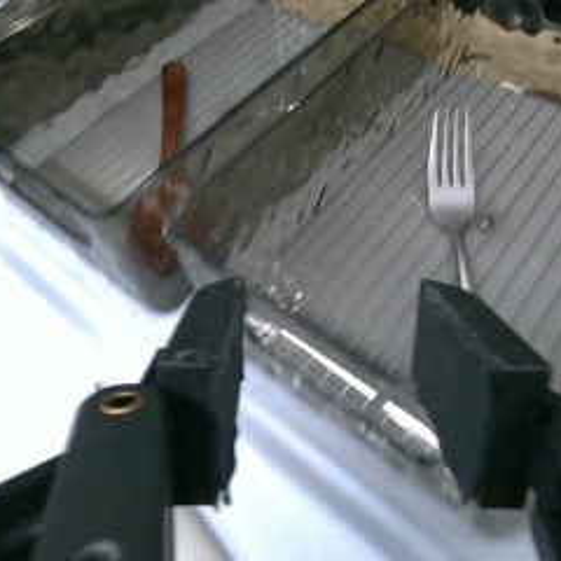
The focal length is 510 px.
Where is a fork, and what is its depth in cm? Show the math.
Location: (449, 169)
Opposite edges: (428, 199), (473, 199)
Size in the image = 473 - 428 = 45 px
Physical size ≈ 2.3 cm
Depth = focal length * physical size / size in the image = 510 * 2.3 / 45 = 26.1 cm
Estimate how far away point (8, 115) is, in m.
0.310
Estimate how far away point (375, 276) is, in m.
0.248
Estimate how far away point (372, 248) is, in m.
0.257
